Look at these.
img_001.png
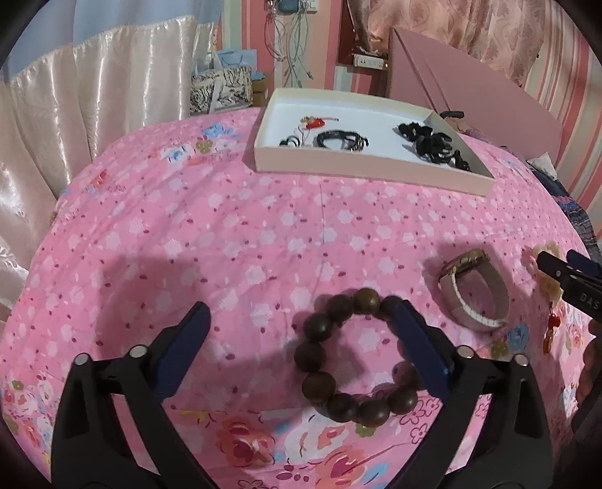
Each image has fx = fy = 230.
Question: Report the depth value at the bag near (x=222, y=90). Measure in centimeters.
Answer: Relative to the camera, the bag near (x=222, y=90) sits at a depth of 58.4 cm.

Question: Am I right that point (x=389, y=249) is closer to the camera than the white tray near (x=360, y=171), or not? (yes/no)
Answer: yes

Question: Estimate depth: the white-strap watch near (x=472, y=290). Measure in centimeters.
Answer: The white-strap watch near (x=472, y=290) has a depth from the camera of 16.7 cm.

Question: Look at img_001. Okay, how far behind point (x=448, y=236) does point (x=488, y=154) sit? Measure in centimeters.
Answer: The additional distance from the camera to point (x=488, y=154), beyond point (x=448, y=236), is 14.1 cm.

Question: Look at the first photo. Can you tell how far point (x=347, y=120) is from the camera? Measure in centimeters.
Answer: The distance from the camera to point (x=347, y=120) is 35.5 cm.

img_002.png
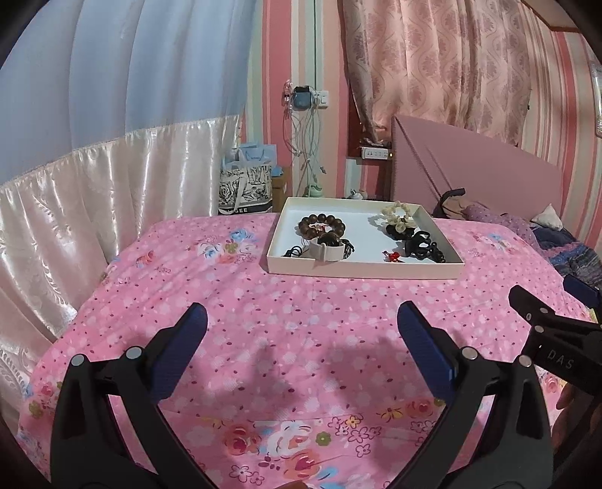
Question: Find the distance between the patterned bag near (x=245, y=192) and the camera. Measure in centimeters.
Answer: Relative to the camera, the patterned bag near (x=245, y=192) sits at a depth of 84.0 cm.

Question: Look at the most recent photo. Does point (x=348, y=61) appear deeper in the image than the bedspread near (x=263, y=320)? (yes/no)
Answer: yes

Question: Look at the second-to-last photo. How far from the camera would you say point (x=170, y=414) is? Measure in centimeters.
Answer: Seen from the camera, point (x=170, y=414) lies at a depth of 9.8 cm.

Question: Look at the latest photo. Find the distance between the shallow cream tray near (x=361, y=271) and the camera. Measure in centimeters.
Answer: The shallow cream tray near (x=361, y=271) is at a depth of 34.6 cm.

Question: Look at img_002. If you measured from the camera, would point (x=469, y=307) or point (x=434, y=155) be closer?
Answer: Checking point (x=469, y=307) against point (x=434, y=155), the one with less depth is point (x=469, y=307).

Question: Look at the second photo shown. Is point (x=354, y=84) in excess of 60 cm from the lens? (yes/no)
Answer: yes

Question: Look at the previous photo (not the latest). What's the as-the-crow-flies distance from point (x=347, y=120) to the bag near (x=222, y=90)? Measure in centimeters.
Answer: The estimated distance from the bag near (x=222, y=90) to point (x=347, y=120) is 47.4 cm.

